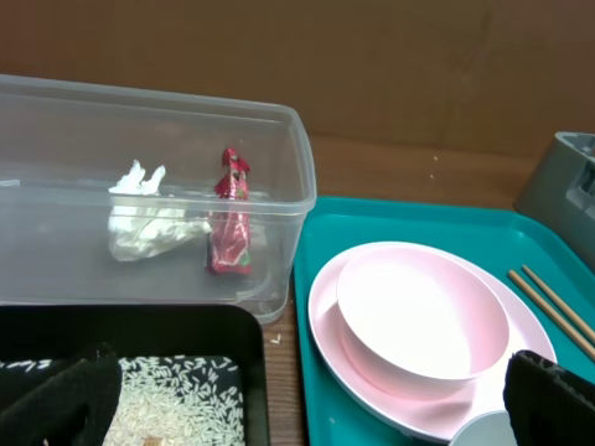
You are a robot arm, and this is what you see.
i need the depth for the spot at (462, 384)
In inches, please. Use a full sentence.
From the viewpoint of this photo, the spot at (462, 384) is 9.3 inches away.

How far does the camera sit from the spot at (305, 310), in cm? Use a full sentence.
The estimated depth of the spot at (305, 310) from the camera is 31.1 centimeters.

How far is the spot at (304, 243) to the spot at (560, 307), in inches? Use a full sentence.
The real-world distance between the spot at (304, 243) and the spot at (560, 307) is approximately 9.6 inches.

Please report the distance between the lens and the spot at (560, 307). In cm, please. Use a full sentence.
The distance between the lens and the spot at (560, 307) is 35.5 centimeters.

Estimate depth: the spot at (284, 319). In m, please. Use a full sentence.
From where the picture was taken, the spot at (284, 319) is about 0.314 meters away.

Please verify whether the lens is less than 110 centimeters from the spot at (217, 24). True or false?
True.

